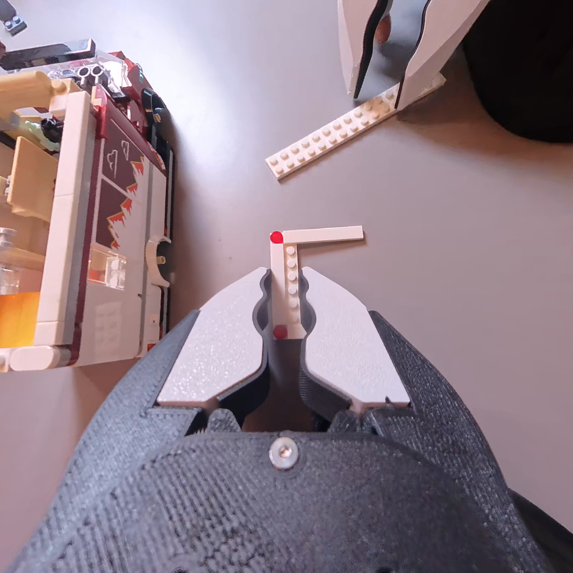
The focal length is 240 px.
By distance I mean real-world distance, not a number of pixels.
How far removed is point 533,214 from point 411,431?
0.161 meters

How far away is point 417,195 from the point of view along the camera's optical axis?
5.94 inches

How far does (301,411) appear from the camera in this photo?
0.437ft

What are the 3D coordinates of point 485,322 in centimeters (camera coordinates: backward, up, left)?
(-13.3, -2.0, -10.9)

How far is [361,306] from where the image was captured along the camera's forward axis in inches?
3.84

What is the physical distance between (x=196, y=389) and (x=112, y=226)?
0.092 meters

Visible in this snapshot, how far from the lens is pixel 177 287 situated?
155 mm

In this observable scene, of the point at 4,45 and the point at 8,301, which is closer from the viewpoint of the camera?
the point at 8,301

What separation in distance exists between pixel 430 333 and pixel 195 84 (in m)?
0.238

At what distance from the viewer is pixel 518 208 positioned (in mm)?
143

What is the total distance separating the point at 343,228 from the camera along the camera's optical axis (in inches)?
5.78

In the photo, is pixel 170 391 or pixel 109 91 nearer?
pixel 170 391

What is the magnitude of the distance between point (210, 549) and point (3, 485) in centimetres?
19.7

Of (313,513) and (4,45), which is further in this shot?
(4,45)

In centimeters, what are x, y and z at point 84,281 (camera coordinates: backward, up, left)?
(-9.7, 0.2, 8.0)

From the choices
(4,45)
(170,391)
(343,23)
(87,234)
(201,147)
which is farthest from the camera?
(4,45)

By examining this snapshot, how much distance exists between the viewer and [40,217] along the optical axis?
0.112 m

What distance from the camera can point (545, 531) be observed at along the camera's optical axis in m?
0.101

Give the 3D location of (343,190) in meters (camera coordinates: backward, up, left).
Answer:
(-0.156, 0.062, -0.037)

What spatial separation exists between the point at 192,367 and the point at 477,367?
0.143 meters

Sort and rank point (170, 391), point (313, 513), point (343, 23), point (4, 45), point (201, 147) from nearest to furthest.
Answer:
1. point (313, 513)
2. point (170, 391)
3. point (343, 23)
4. point (201, 147)
5. point (4, 45)

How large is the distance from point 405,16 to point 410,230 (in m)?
0.165

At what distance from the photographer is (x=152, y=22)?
0.653ft
